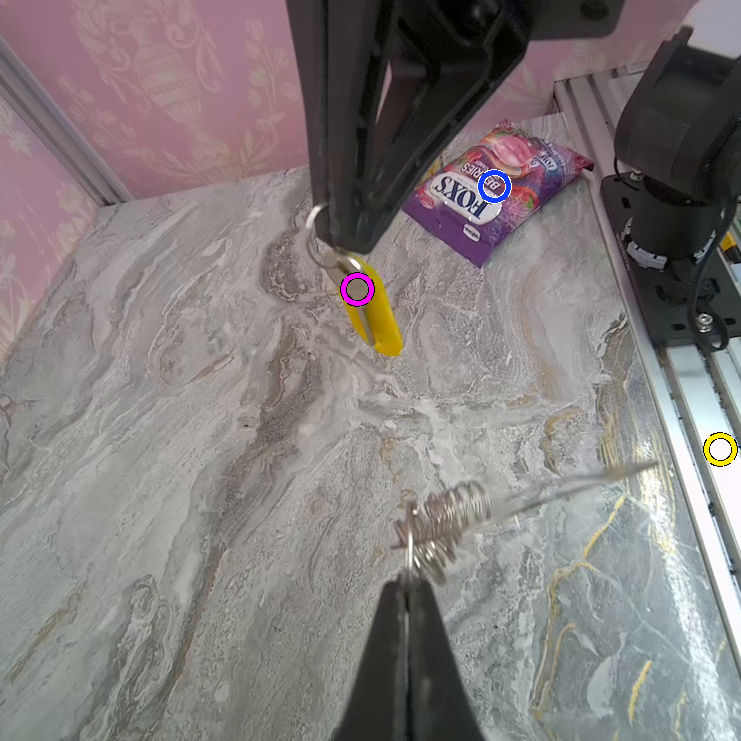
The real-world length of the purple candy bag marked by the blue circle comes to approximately 153 mm.
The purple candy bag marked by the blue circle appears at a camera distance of 435 mm.
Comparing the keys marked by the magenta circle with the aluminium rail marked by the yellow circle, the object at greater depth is the aluminium rail.
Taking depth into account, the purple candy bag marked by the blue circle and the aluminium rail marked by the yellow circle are 300 mm apart.
